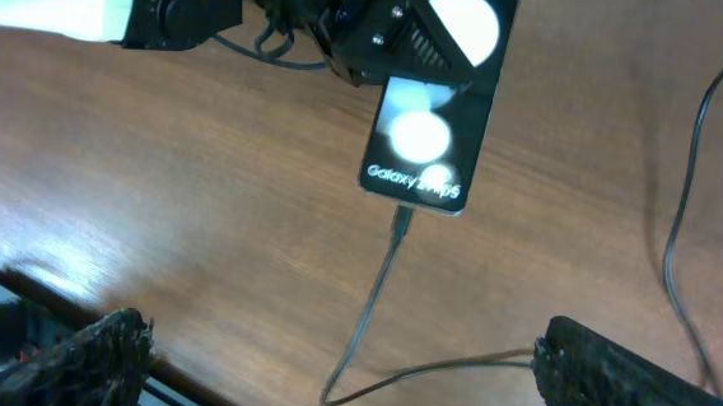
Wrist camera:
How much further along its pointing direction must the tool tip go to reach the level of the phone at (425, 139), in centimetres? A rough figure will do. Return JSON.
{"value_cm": 19}
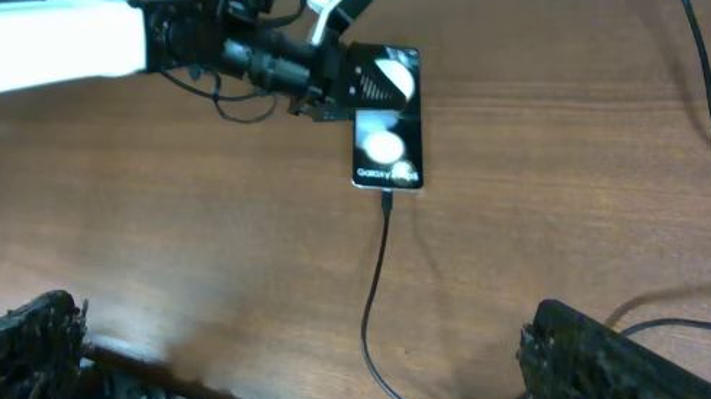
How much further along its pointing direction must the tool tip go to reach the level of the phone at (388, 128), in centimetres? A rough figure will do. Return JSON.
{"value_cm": 38}
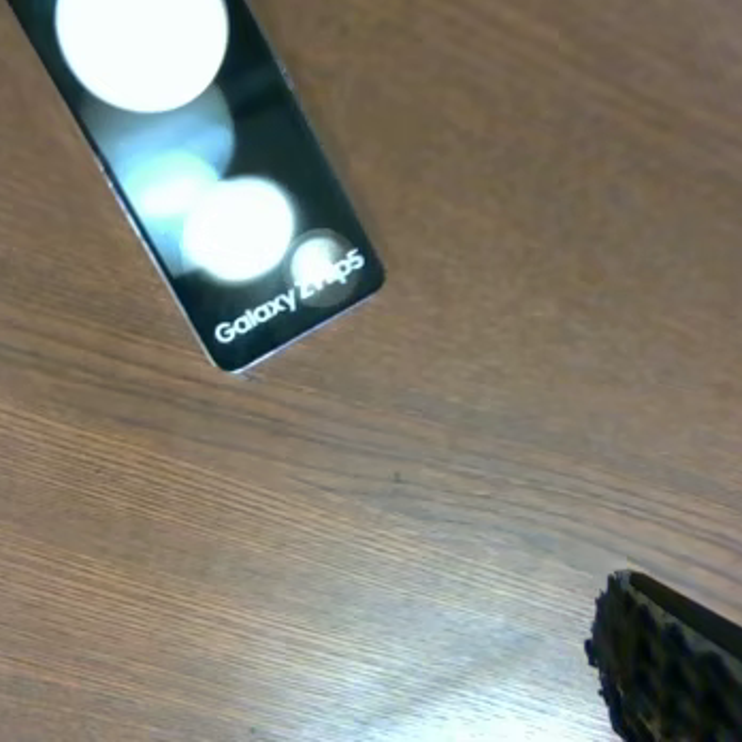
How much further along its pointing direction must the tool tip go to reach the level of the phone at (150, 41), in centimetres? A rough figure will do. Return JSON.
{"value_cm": 19}
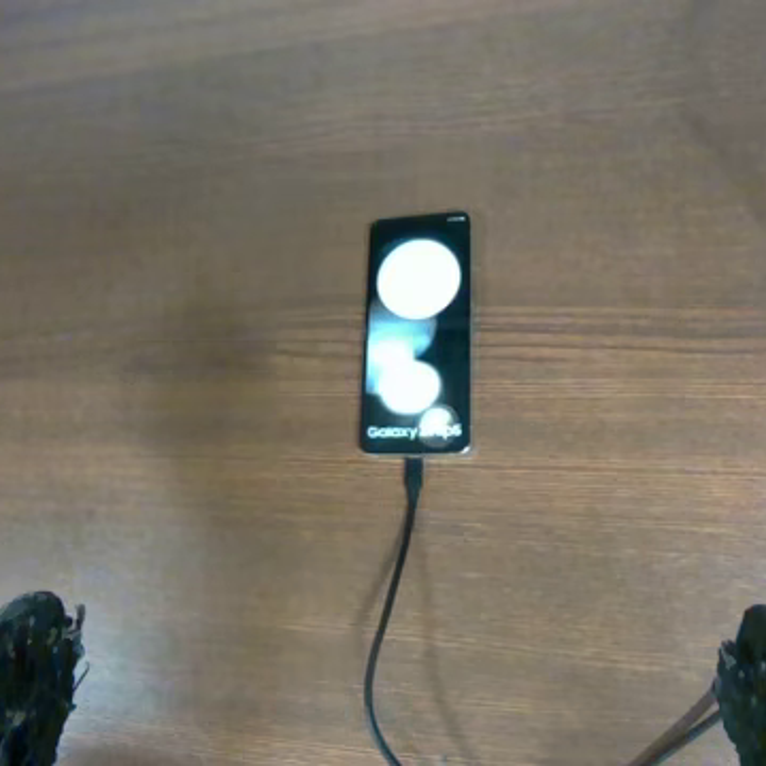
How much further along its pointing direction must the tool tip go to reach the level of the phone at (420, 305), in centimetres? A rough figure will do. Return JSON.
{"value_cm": 37}
